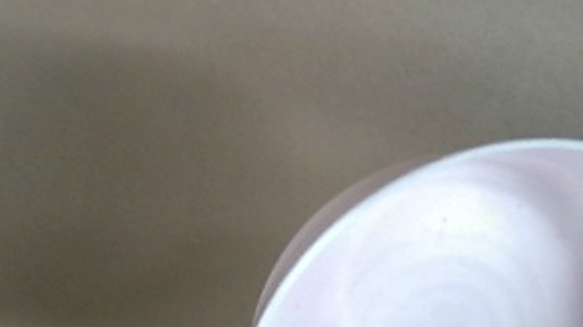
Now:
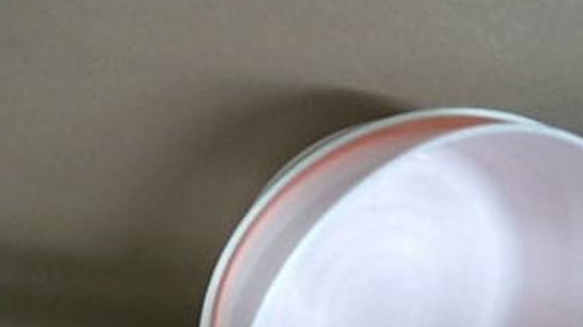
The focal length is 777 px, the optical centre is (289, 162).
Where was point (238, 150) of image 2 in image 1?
out of view
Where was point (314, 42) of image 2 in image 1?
hidden
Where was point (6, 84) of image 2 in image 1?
out of view
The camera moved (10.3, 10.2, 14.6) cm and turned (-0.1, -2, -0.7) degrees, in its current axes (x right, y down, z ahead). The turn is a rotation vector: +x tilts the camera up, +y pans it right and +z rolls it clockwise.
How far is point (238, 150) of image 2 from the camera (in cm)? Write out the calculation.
In image 1: out of view, so can't triangulate
Estimated depth ≈ 21.4 cm
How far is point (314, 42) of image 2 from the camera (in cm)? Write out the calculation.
In image 1: hidden, so can't triangulate
Estimated depth ≈ 21.1 cm
